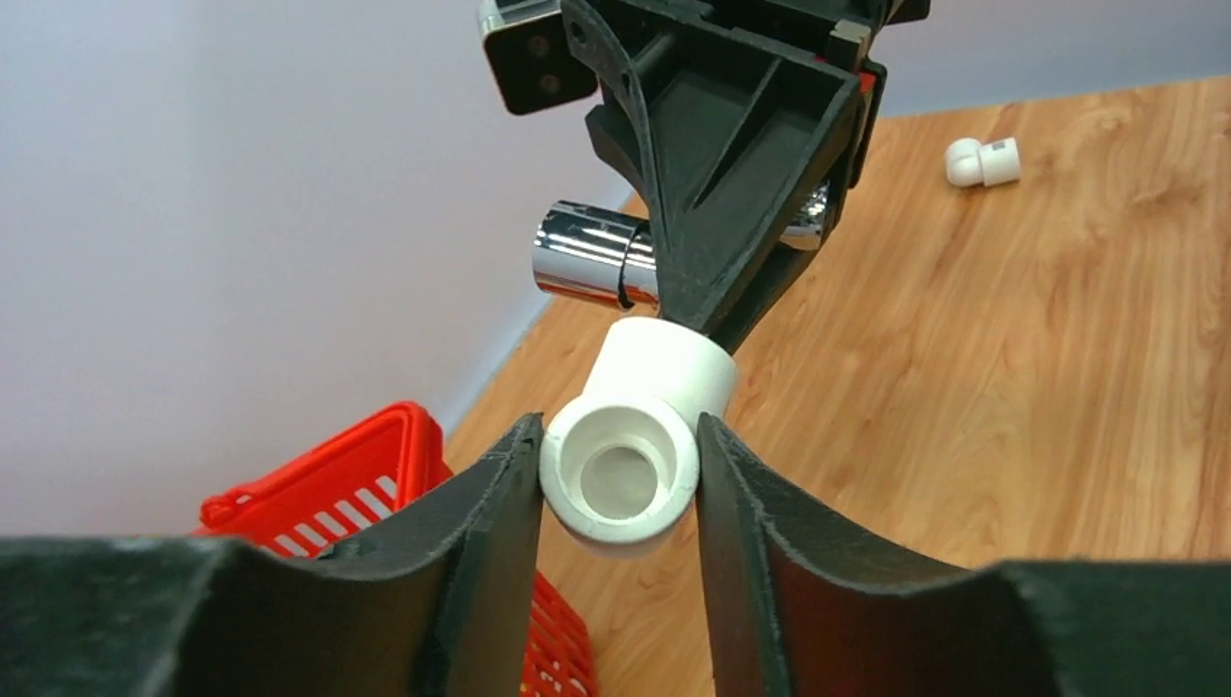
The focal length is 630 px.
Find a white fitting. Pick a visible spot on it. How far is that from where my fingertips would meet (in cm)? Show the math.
Where the fingertips would meet: at (620, 428), depth ≈ 14.9 cm
White fitting: at (617, 456), depth ≈ 14.4 cm
Ahead = object depth - fingertip depth = 14.4 - 14.9 = -0.5 cm
Right of the fingertips ≈ -0.1 cm
Down from the fingertips ≈ 0.6 cm
Total distance = sqrt(ahead^2 + right^2 + down^2) = sqrt((-0.5)^2 + (-0.1)^2 + 0.6^2) = 0.8 cm
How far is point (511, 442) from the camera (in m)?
0.122
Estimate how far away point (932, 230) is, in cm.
57.9
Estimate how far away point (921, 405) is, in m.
0.468
